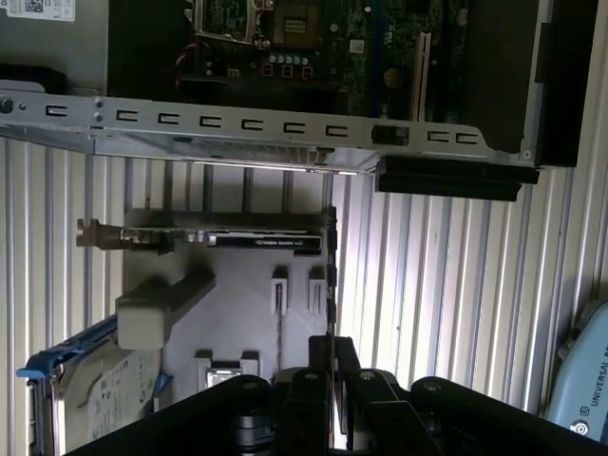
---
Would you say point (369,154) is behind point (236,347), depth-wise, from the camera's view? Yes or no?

no

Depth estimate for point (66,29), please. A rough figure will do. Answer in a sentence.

The depth at point (66,29) is 21 cm.

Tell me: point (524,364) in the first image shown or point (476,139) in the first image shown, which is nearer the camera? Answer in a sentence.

Between point (524,364) in the first image shown and point (476,139) in the first image shown, the one that comes first in depth is point (476,139) in the first image shown.

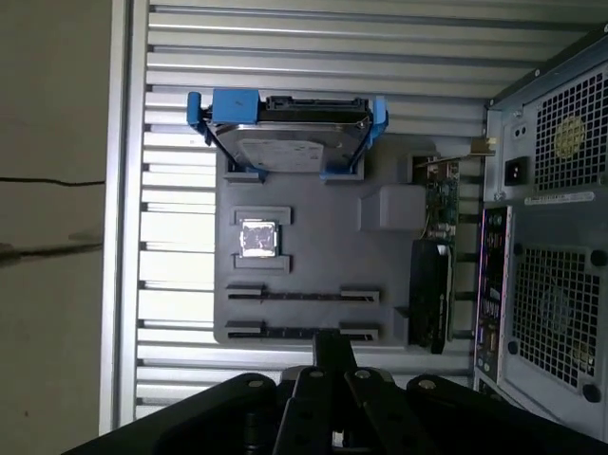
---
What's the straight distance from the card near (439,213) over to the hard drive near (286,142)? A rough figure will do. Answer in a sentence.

From the card near (439,213) to the hard drive near (286,142) it is 14 cm.

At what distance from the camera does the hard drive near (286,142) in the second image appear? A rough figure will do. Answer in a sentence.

From the lens, the hard drive near (286,142) in the second image is about 25 cm away.

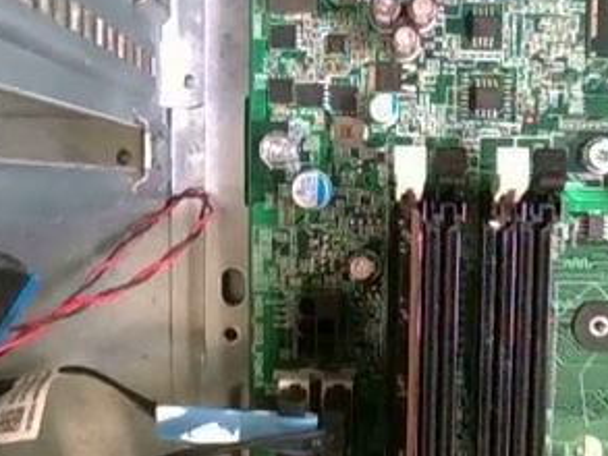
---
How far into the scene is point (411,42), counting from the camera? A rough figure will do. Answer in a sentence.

The distance from the camera to point (411,42) is 17 cm.

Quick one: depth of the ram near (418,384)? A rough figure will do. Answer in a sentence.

In camera coordinates, the ram near (418,384) has a depth of 18 cm.

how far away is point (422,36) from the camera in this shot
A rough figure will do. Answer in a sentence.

The distance between the camera and point (422,36) comes out to 18 cm.

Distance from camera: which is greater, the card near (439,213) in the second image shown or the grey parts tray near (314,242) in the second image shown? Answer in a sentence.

Of the card near (439,213) in the second image shown and the grey parts tray near (314,242) in the second image shown, the one with the larger depth is the grey parts tray.

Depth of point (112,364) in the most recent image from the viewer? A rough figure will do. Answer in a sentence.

The distance between the lens and point (112,364) in the most recent image is 20 cm.

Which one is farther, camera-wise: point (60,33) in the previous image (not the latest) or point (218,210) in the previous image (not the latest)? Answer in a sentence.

Checking point (60,33) in the previous image (not the latest) against point (218,210) in the previous image (not the latest), the farther from the camera turns out to be point (60,33) in the previous image (not the latest).

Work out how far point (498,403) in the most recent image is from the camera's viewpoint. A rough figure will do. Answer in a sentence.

Measured from the camera, point (498,403) in the most recent image is 18 cm away.

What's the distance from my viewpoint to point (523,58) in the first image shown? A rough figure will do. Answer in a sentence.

Relative to the camera, point (523,58) in the first image shown sits at a depth of 21 cm.

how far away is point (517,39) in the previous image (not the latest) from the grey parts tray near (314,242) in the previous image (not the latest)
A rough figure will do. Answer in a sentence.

The direct distance between the grey parts tray near (314,242) in the previous image (not the latest) and point (517,39) in the previous image (not the latest) works out to 29 cm.

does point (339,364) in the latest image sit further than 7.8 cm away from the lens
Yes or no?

yes

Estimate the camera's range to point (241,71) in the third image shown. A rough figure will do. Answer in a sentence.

In camera coordinates, point (241,71) in the third image shown has a depth of 19 cm.

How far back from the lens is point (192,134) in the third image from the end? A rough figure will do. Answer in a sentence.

Point (192,134) in the third image from the end has a depth from the camera of 20 cm.

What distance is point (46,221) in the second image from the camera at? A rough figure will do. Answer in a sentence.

Point (46,221) in the second image is at a depth of 117 cm.

